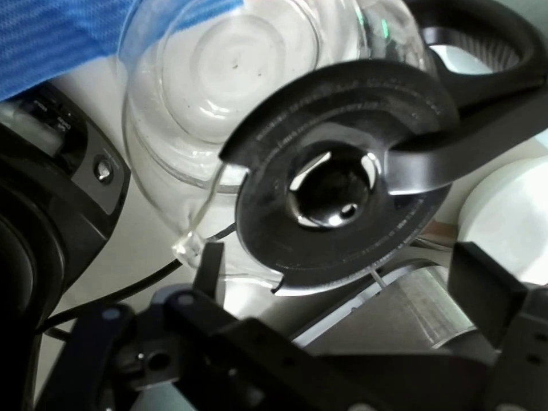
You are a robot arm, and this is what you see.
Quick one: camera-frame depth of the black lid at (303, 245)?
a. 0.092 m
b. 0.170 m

b

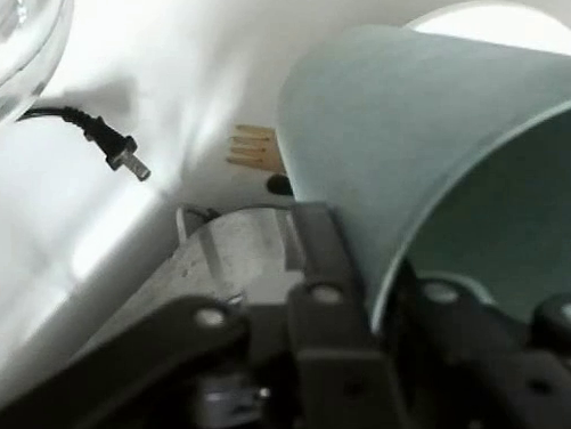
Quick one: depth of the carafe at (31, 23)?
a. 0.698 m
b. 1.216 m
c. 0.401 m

c

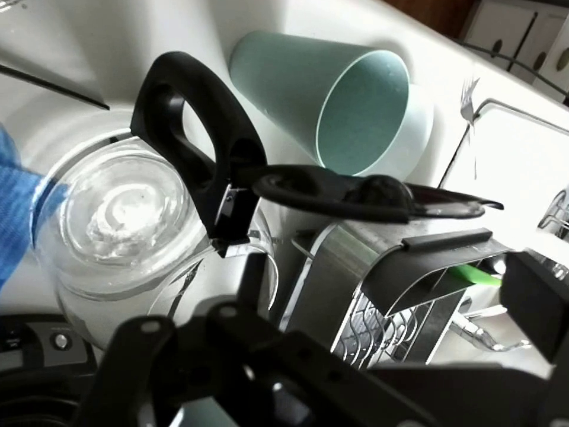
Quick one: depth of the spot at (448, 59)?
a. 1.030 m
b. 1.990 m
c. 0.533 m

c

